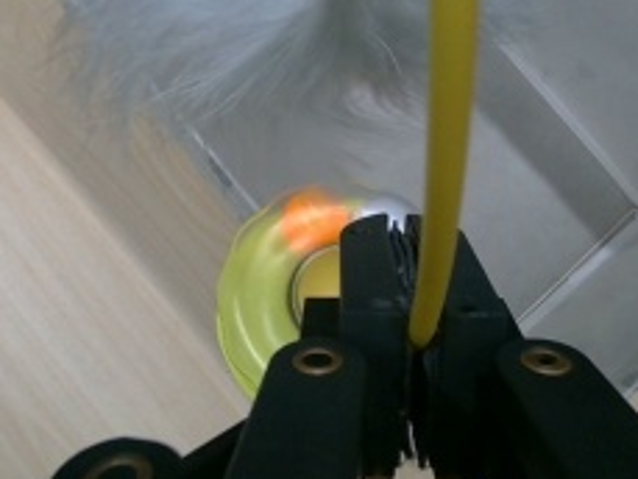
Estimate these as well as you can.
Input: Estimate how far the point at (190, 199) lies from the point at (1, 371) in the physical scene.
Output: 19.5 centimeters
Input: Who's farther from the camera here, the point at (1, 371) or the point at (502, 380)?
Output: the point at (1, 371)
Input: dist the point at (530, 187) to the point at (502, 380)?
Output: 46.4 centimeters
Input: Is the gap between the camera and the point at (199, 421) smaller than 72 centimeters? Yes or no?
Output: yes
